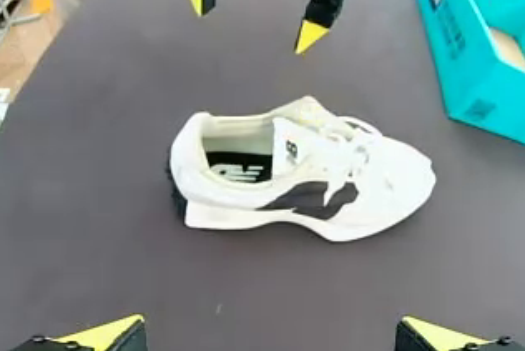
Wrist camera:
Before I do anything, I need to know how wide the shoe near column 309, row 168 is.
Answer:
~125 mm
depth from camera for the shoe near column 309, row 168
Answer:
~302 mm
